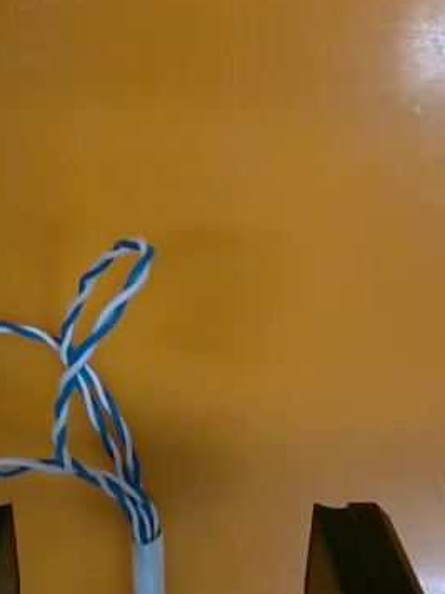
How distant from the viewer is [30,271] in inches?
4.76

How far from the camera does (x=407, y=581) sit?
93 millimetres

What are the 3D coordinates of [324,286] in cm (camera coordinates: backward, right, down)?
(-12.9, 1.9, -0.2)

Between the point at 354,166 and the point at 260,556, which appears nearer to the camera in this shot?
the point at 354,166

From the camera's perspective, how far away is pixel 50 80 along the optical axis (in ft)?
0.363

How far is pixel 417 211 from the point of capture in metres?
0.127

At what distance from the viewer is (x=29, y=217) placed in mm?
118

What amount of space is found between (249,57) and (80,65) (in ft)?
0.098

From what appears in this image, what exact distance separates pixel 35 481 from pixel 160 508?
2.6 centimetres

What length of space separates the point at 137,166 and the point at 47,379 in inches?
1.77

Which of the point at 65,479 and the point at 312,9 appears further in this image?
the point at 65,479

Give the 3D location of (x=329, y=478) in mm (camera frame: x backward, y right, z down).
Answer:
(-142, 21, 36)

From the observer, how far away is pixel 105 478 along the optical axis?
0.135 meters

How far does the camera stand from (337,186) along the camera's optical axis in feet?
0.404

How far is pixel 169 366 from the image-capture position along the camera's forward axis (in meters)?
0.130

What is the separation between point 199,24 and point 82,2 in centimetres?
2.1

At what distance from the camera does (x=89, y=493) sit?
13.7cm

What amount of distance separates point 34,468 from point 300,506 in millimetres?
55

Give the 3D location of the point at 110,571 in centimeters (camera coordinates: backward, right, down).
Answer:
(-14.3, -2.3, 5.6)

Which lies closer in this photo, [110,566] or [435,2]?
[435,2]

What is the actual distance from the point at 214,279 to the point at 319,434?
39 millimetres
